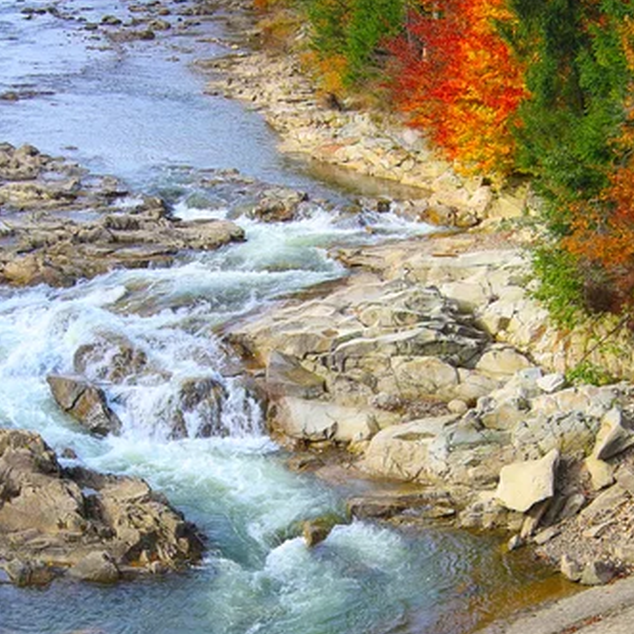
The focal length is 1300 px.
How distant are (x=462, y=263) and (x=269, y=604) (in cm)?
1248

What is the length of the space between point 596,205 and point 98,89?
95.0ft

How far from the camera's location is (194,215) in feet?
117

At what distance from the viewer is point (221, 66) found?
176 ft

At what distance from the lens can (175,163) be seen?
4052cm

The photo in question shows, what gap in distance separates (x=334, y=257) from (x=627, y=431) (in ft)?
39.1

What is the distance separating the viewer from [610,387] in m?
23.4

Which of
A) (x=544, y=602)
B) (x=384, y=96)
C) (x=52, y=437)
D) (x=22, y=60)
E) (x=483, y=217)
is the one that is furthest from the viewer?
(x=22, y=60)

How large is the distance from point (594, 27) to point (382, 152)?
13.1 meters

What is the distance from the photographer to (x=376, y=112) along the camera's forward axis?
4437 centimetres

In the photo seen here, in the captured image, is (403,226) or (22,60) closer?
(403,226)

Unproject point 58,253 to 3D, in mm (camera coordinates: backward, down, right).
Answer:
(-31968, -1552, -6339)

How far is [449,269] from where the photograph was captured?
96.5 ft

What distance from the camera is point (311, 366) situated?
26.1 meters

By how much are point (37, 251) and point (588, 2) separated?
14.7m

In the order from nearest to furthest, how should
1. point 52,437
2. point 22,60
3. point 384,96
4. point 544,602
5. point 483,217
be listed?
1. point 544,602
2. point 52,437
3. point 483,217
4. point 384,96
5. point 22,60

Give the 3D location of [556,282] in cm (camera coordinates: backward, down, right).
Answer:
(-2524, -67, 464)

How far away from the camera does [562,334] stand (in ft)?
83.5

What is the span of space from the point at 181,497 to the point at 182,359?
470 cm

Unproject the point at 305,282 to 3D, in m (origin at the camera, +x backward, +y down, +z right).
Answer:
(-30.46, -0.81, -0.27)

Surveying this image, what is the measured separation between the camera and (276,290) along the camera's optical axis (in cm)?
3006

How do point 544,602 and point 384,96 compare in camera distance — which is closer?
point 544,602
